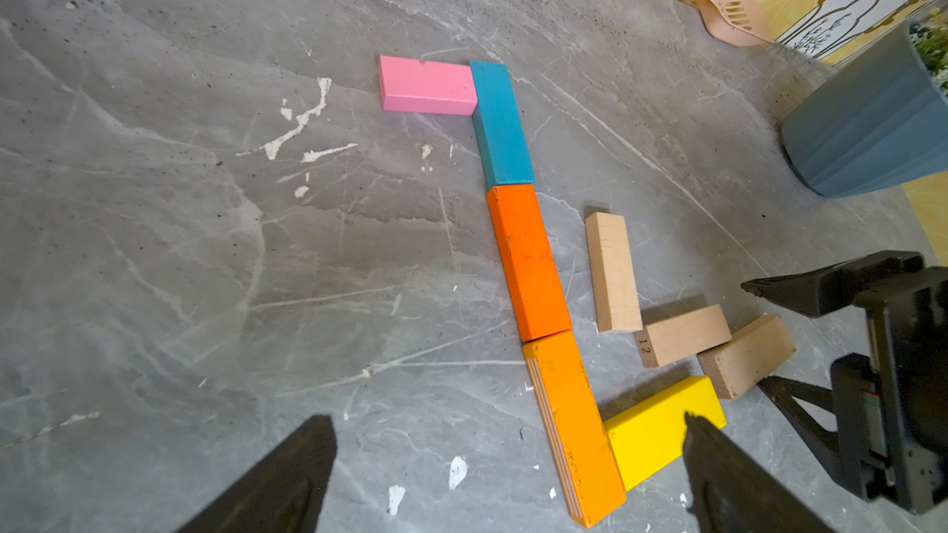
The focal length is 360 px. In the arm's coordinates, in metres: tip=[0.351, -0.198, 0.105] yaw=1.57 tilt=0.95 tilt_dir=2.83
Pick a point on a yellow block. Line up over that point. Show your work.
Yellow block: at (646, 429)
Where the gripper would land: (424, 419)
Error right in the picture ~ 0.126 m
Error up in the picture ~ -0.006 m
Picture right, in the arm's axes = (cos(yaw), sin(yaw)) = (cos(1.57), sin(1.57)) = (0.001, 1.000)
Picture up, in the arm's axes = (-sin(yaw), cos(yaw)) = (-1.000, 0.001)
Move = error right * picture right + error up * picture up = 0.126 * (0.001, 1.000) + (-0.006) * (-1.000, 0.001) = (0.006, 0.126) m
Target = tip + move = (0.351, -0.198) + (0.006, 0.126) = (0.357, -0.072) m
Length of the move = sqrt(0.006**2 + 0.126**2) = 0.126 m
Lined up before moving (within 0.02 m)? 0.126 >= 0.02, so no
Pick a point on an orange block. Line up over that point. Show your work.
Orange block: at (582, 453)
Where the gripper would land: (424, 419)
Error right in the picture ~ 0.082 m
Error up in the picture ~ -0.016 m
Picture right, in the arm's axes = (cos(yaw), sin(yaw)) = (cos(1.57), sin(1.57)) = (0.001, 1.000)
Picture up, in the arm's axes = (-sin(yaw), cos(yaw)) = (-1.000, 0.001)
Move = error right * picture right + error up * picture up = 0.082 * (0.001, 1.000) + (-0.016) * (-1.000, 0.001) = (0.016, 0.082) m
Target = tip + move = (0.351, -0.198) + (0.016, 0.082) = (0.367, -0.116) m
Length of the move = sqrt(0.016**2 + 0.082**2) = 0.084 m
Lined up before moving (within 0.02 m)? 0.084 >= 0.02, so no
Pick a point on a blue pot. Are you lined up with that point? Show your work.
Blue pot: at (878, 130)
Where the gripper would land: (424, 419)
Error right in the picture ~ 0.376 m
Error up in the picture ~ 0.218 m
Picture right, in the arm's axes = (cos(yaw), sin(yaw)) = (cos(1.57), sin(1.57)) = (0.001, 1.000)
Picture up, in the arm's axes = (-sin(yaw), cos(yaw)) = (-1.000, 0.001)
Move = error right * picture right + error up * picture up = 0.376 * (0.001, 1.000) + 0.218 * (-1.000, 0.001) = (-0.218, 0.376) m
Target = tip + move = (0.351, -0.198) + (-0.218, 0.376) = (0.133, 0.178) m
Length of the move = sqrt((-0.218)**2 + 0.376**2) = 0.435 m
Lined up (within 0.02 m)? 0.435 >= 0.02, so no
